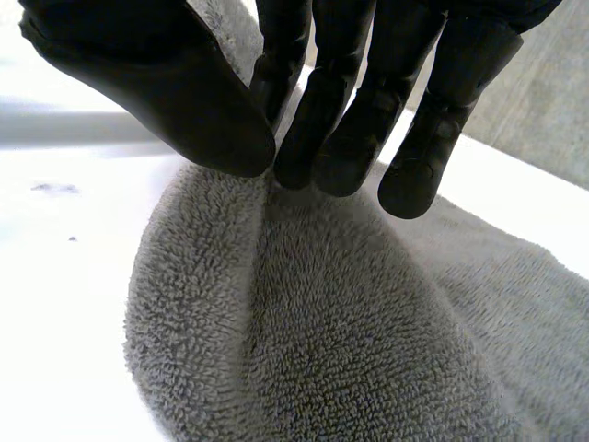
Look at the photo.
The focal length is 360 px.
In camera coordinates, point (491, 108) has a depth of 25.2in.
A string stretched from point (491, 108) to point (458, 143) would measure 3.8in.
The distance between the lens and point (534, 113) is 23.5in.
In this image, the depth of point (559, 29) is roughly 21.7in.
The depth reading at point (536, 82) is 23.1in.
